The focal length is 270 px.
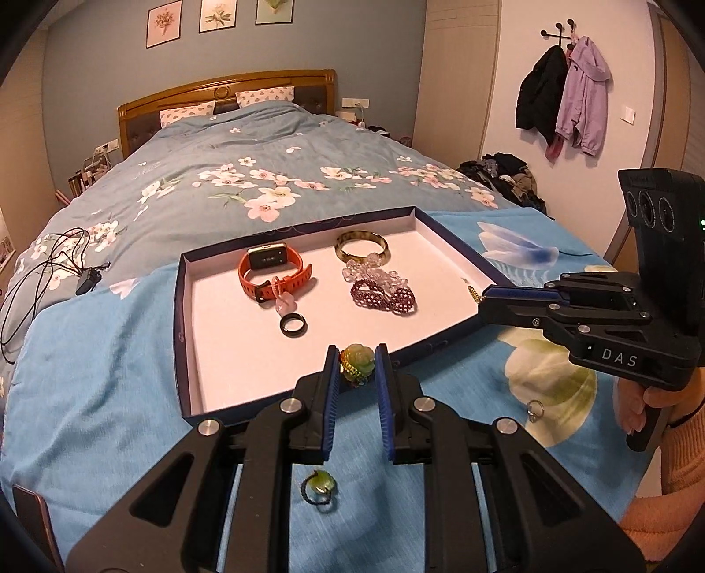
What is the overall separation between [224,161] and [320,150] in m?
0.42

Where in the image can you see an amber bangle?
[361,247]

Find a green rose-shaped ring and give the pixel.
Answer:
(358, 362)

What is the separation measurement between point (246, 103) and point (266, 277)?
1896mm

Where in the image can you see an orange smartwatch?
(273, 273)

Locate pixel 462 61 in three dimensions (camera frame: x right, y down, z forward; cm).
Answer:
(84.4, -175.8, 147.9)

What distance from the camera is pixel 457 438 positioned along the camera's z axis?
0.203 ft

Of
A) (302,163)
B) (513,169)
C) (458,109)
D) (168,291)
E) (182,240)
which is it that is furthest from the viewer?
(458,109)

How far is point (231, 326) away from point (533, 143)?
1885 millimetres

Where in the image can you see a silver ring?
(534, 410)

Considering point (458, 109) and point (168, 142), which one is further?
point (458, 109)

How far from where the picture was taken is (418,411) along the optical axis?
0.07m

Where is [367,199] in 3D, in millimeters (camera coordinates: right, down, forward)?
(26, -193, 595)

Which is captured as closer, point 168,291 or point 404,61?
point 168,291

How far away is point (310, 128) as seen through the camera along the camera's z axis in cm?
145.8

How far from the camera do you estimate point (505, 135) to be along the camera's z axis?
1.47m

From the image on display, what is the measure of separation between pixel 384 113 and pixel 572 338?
2614 millimetres

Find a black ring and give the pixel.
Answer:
(293, 326)

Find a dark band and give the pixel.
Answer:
(320, 485)

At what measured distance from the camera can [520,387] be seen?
18.5 cm

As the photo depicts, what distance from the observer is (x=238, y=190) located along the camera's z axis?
52.5 centimetres

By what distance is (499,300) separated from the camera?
150 millimetres

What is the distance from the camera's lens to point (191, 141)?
3.642ft
